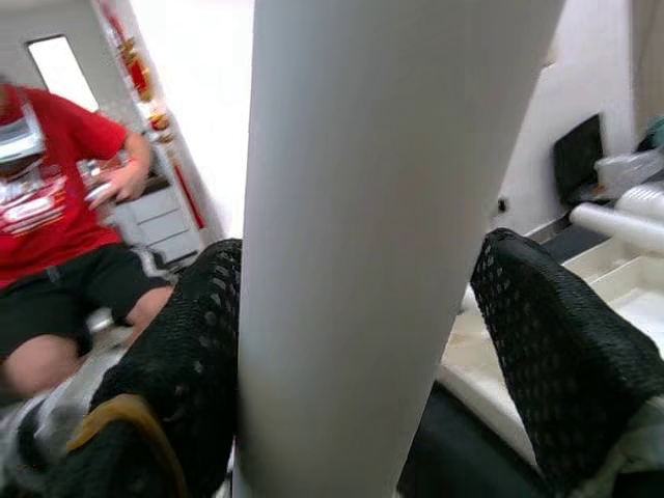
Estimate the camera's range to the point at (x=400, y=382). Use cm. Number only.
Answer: 6.2
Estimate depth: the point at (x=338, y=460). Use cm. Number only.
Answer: 6.4
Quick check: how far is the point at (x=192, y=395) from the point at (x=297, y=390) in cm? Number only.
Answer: 1.5
